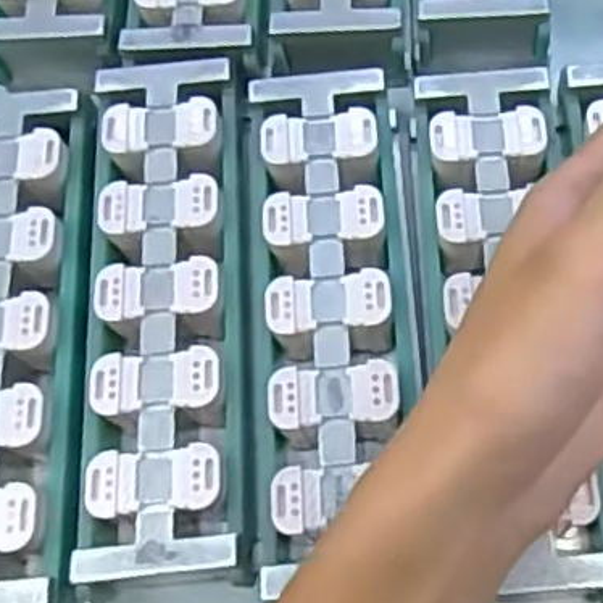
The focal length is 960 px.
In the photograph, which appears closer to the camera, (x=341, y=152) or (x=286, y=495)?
(x=286, y=495)

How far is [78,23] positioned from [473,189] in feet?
0.58

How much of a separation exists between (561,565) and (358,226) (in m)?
0.13

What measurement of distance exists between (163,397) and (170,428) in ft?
0.04

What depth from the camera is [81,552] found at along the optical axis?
0.33 metres

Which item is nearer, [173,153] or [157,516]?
[157,516]

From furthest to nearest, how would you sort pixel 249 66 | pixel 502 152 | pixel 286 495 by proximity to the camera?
1. pixel 249 66
2. pixel 502 152
3. pixel 286 495

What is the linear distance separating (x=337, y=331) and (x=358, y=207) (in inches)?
1.83

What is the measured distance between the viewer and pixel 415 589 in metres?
0.26

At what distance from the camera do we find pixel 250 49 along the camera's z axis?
15.29 inches

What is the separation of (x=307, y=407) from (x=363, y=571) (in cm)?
8.5

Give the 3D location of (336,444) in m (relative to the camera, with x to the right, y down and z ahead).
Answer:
(0.012, 0.047, 0.328)

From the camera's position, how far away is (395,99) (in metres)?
0.40

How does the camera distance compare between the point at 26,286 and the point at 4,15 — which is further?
the point at 4,15

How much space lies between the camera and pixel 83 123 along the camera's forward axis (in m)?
0.39

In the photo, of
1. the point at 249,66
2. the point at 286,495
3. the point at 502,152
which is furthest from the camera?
the point at 249,66

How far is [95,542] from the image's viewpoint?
338 millimetres

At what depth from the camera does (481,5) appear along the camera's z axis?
0.37 metres

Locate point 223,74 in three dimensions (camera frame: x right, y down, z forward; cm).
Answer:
(-3.1, -9.0, 38.2)

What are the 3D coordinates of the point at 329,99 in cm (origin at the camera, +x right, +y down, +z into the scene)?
(1.1, -7.9, 37.0)

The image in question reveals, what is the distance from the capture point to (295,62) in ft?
1.31

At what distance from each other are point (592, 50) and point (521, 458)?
236 mm

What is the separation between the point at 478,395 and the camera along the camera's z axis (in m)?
0.24
